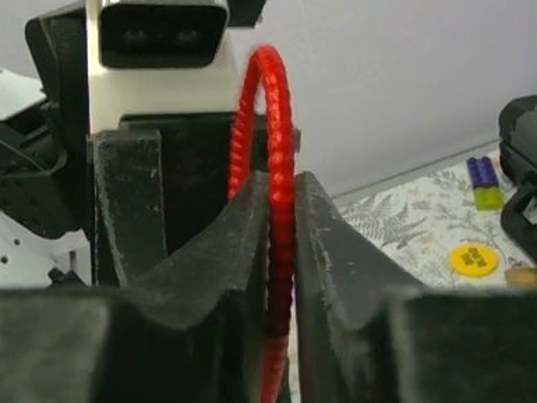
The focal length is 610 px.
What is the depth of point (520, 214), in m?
0.67
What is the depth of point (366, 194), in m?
0.84
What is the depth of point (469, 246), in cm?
66.2
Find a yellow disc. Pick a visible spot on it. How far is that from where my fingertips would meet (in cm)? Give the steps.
Where the fingertips would meet: pixel (280, 185), depth ≈ 14.9 cm
Yellow disc: pixel (472, 258), depth ≈ 64.0 cm
Ahead = object depth − fingertip depth = 64.0 − 14.9 = 49.1 cm
Right of the fingertips ≈ 20.1 cm
Down from the fingertips ≈ 13.8 cm
Straight-line distance = √(ahead² + right² + down²) = √(49.1² + 20.1² + 13.8²) = 54.8 cm
